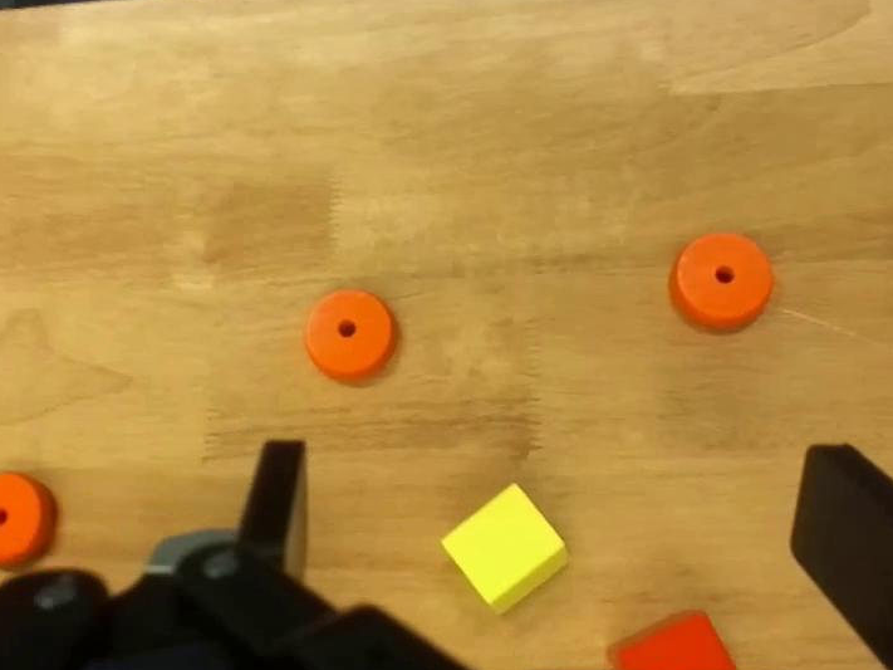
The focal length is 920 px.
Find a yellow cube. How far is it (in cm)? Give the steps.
Pixel: (505, 544)
Opposite edges: (468, 579), (545, 519)
Span in the image = sqrt((545 - 468)^2 + (579 - 519)^2) = 98 px
Actual span: about 3.4 cm
Distance = focal length * actual span / span in the image = 920 * 3.4 / 98 = 31.9 cm
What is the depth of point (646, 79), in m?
0.389
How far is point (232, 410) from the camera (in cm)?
37.8
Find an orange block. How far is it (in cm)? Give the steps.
Pixel: (672, 651)
Opposite edges: (610, 649), (722, 642)
Span in the image = sqrt((722 - 610)^2 + (649 - 642)^2) = 112 px
Actual span: about 3.6 cm
Distance = focal length * actual span / span in the image = 920 * 3.6 / 112 = 29.6 cm
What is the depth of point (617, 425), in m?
0.356
